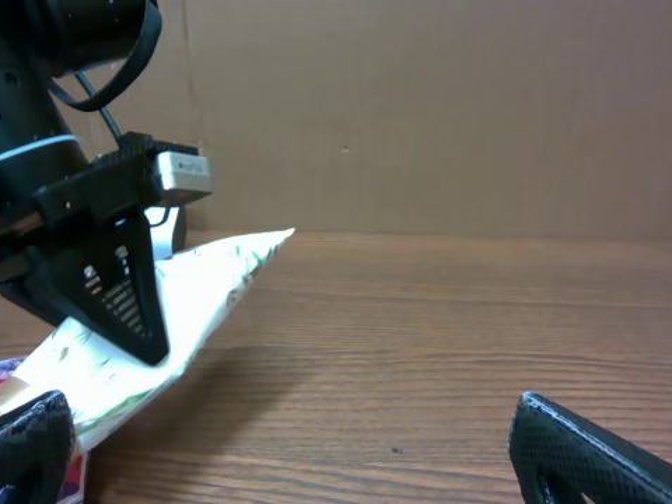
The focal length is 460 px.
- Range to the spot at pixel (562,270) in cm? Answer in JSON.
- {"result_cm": 55.7}
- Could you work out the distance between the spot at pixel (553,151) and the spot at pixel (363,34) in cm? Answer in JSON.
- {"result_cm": 28.1}
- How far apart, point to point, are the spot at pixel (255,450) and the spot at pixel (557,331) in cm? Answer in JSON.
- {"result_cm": 30.1}
